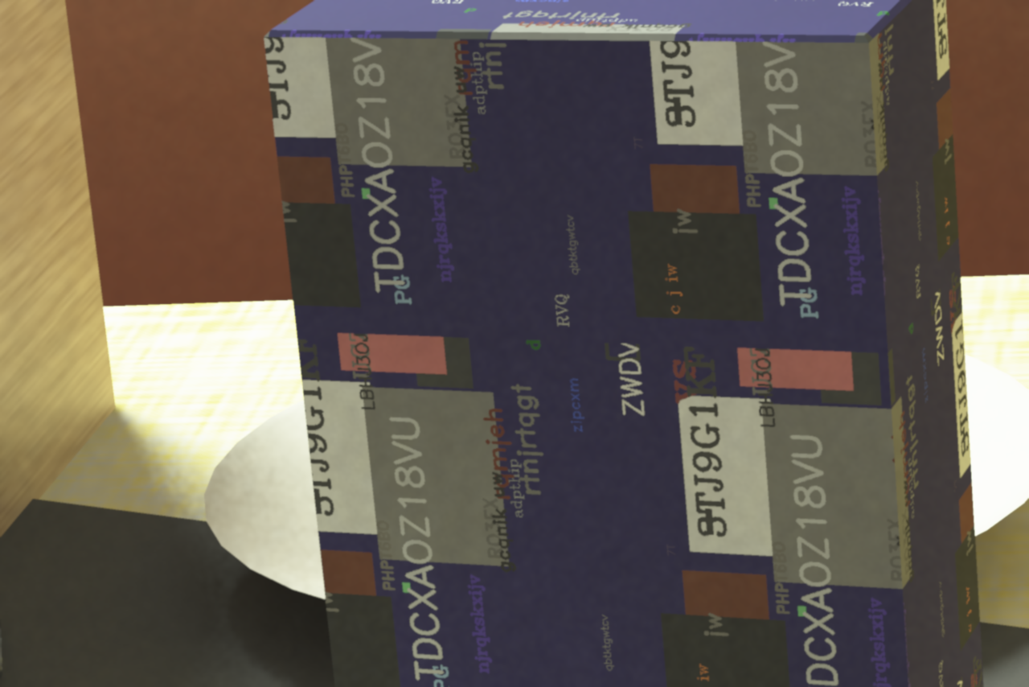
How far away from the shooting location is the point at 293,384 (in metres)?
0.988

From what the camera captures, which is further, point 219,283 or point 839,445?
point 219,283

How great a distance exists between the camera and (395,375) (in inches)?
23.10

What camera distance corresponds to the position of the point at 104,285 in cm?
125.5

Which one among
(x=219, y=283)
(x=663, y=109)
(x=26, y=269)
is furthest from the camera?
(x=219, y=283)

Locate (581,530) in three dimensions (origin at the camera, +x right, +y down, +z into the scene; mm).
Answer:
(9, 26, 585)

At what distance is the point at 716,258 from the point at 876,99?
3.2cm

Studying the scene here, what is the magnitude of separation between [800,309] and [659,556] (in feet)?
0.142

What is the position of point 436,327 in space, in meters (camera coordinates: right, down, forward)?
(-0.011, -0.002, 0.582)

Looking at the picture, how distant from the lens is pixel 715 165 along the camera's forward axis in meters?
0.559

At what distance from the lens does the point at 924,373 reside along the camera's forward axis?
57.7 cm

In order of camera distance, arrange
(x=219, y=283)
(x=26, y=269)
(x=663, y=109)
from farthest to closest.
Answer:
1. (x=219, y=283)
2. (x=26, y=269)
3. (x=663, y=109)

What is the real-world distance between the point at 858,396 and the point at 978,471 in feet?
0.964

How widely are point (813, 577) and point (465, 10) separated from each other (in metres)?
0.091

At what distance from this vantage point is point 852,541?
22.46 inches

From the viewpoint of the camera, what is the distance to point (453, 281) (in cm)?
57.9

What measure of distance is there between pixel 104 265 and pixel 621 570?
0.684 metres

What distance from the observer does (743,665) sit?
58.3cm

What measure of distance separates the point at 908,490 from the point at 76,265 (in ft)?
1.366

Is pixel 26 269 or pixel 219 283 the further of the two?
pixel 219 283

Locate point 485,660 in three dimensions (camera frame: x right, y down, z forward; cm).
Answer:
(-0.4, 4.5, 59.7)

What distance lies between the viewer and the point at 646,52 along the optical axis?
1.827 feet

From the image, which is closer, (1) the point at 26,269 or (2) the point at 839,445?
(2) the point at 839,445
